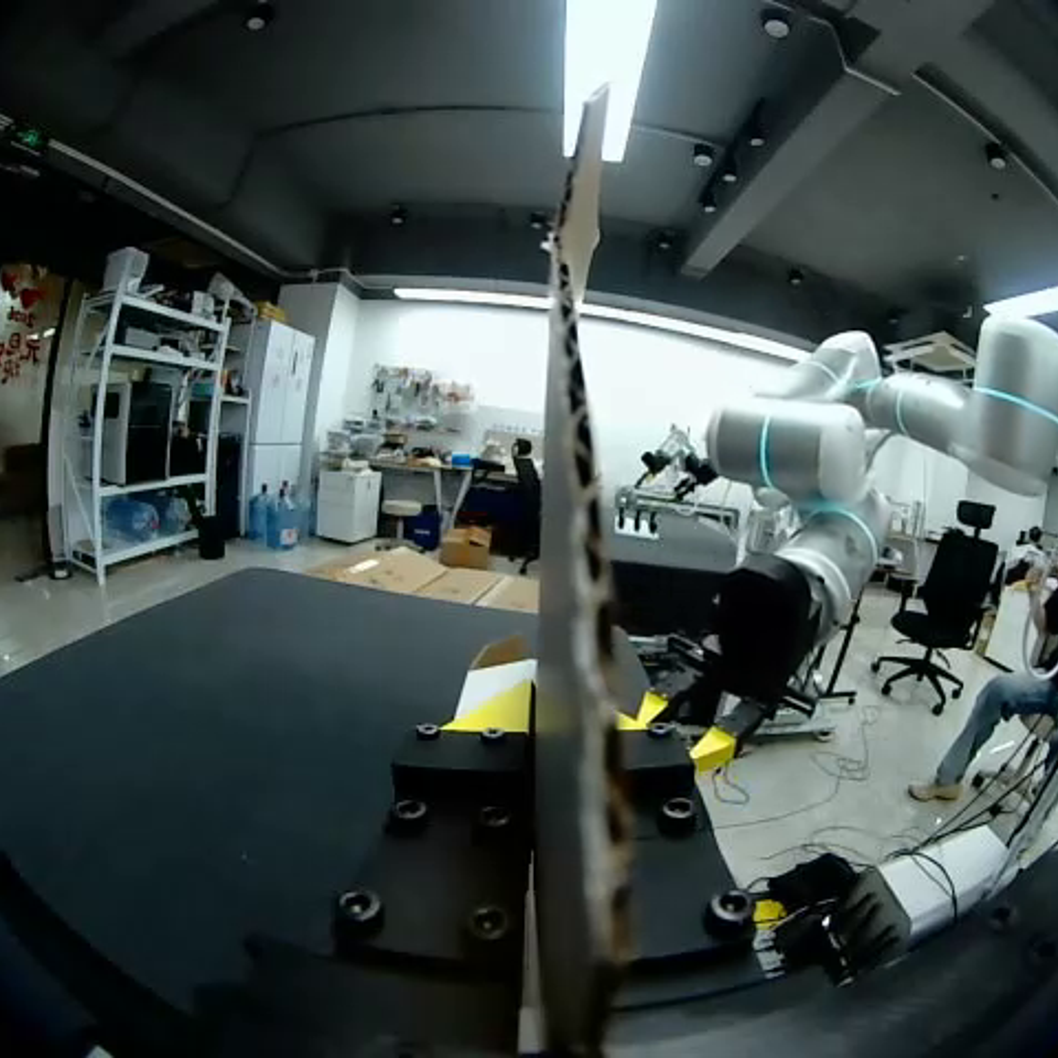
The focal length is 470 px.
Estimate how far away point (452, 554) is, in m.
3.633
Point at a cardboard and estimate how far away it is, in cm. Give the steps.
Pixel: (459, 585)
Edge pixels: (424, 586), (492, 586)
Size in pixels = 492 − 424 = 68 px
Real size ≈ 23.0 cm
Distance = focal length × real size / size in pixels = 470 × 23.0 / 68 = 159.0 cm
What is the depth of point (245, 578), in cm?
66.3
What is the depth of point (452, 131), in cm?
262.8
